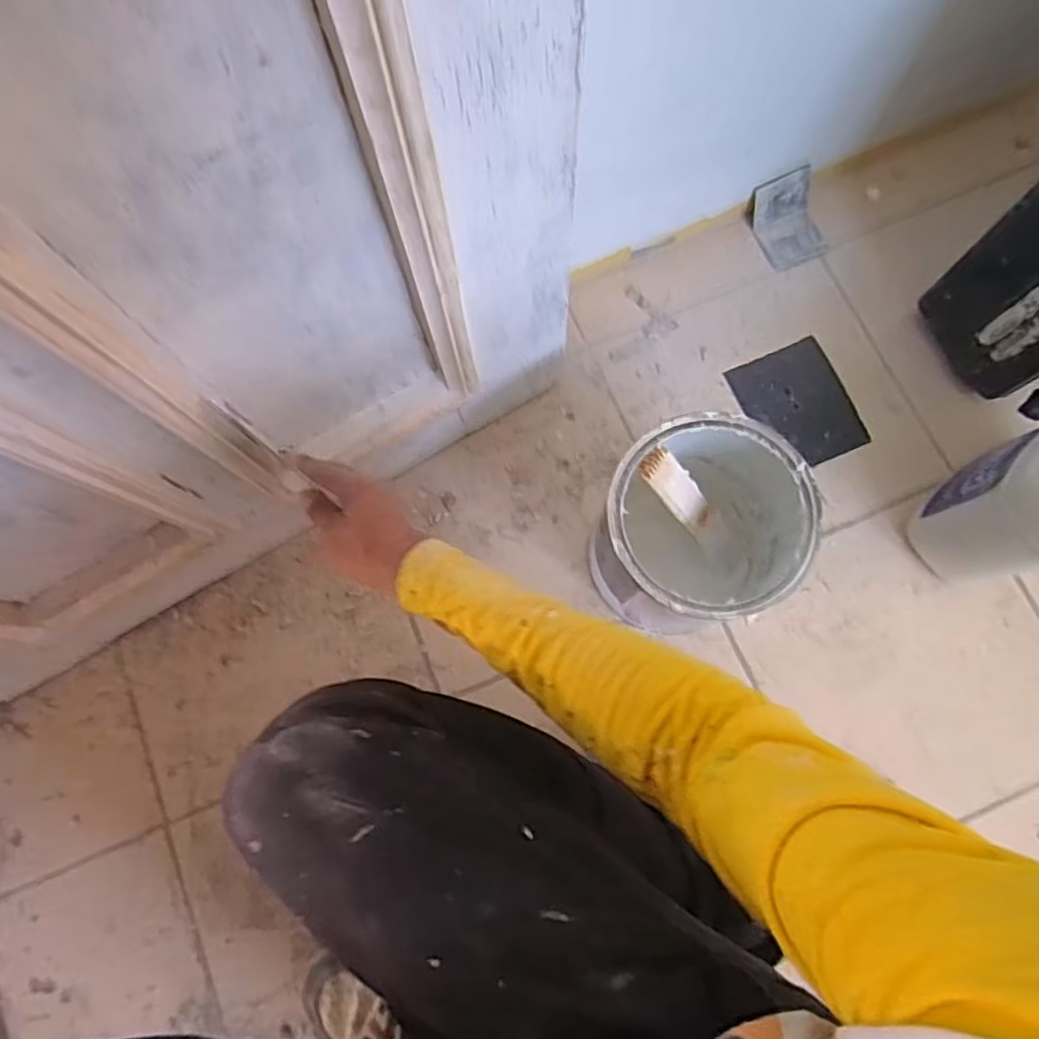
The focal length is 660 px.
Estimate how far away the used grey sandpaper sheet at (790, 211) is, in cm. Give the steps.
Edge pixels: (778, 176), (793, 267)
Real span ≈ 10.8 cm
Span in pixels = √((793 - 778)² + (267 - 176)²) = 92 px
Distance = focal length · real span / span in pixels = 660 · 10.8 / 92 = 77.5 cm
